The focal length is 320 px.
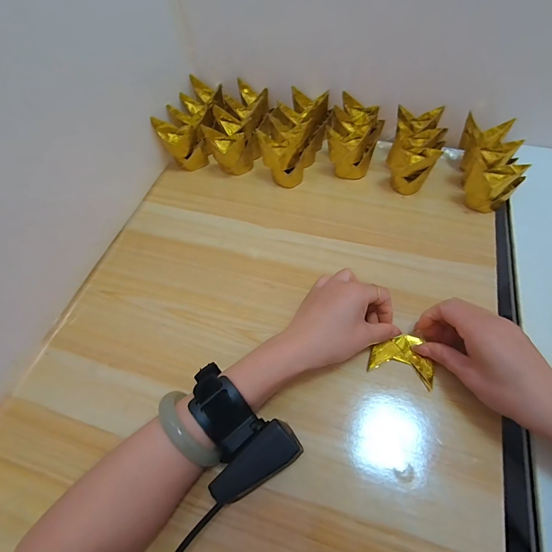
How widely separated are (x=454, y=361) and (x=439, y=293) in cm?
9.3

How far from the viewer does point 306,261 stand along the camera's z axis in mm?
370

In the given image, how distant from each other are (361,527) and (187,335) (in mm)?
228

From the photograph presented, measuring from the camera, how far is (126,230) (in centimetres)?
42.8

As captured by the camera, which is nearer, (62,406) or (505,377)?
(505,377)

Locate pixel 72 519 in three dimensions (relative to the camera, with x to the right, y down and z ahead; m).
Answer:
(-0.129, 0.153, 0.210)

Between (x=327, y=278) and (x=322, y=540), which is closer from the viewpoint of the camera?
(x=322, y=540)

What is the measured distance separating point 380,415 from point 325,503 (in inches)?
3.31

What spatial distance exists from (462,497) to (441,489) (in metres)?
0.016

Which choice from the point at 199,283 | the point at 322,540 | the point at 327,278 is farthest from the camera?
the point at 199,283

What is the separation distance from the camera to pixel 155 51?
479mm

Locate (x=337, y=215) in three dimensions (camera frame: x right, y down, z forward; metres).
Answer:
(0.080, -0.079, 0.408)

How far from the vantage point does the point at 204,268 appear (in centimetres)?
38.1

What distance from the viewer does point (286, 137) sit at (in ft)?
1.417

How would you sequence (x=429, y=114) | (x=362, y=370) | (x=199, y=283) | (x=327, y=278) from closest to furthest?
(x=362, y=370) < (x=327, y=278) < (x=199, y=283) < (x=429, y=114)

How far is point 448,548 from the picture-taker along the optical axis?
0.229m

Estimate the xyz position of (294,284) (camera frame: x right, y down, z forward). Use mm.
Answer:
(21, 8, 357)

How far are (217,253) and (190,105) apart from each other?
247 millimetres

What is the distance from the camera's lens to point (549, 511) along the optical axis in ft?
0.735

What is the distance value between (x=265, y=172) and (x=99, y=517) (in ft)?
1.340

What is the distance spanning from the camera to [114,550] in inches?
8.10

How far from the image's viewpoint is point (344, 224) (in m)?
0.399

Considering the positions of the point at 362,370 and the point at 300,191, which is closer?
the point at 362,370
